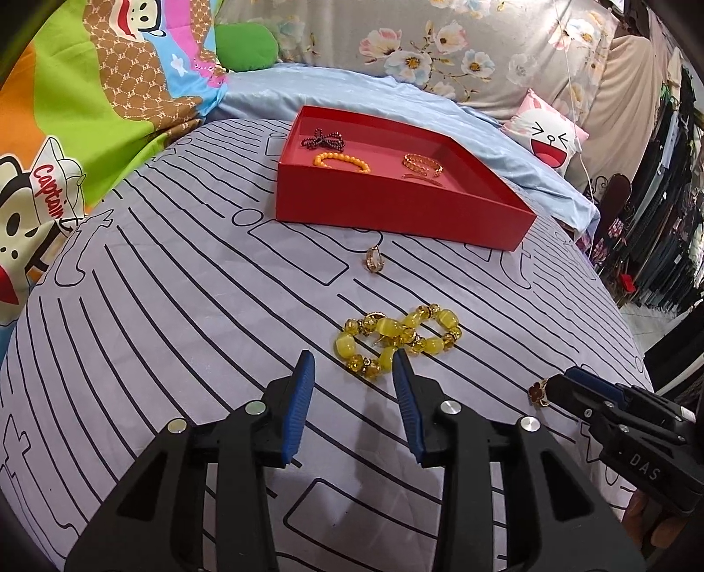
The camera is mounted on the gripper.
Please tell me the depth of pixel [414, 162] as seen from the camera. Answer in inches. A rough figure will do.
The depth is 14 inches.
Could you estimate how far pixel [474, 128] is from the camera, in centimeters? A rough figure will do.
Estimated at 71 centimeters.
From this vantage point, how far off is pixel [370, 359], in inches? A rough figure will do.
Roughly 6 inches from the viewpoint.
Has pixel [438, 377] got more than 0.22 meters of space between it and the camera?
no
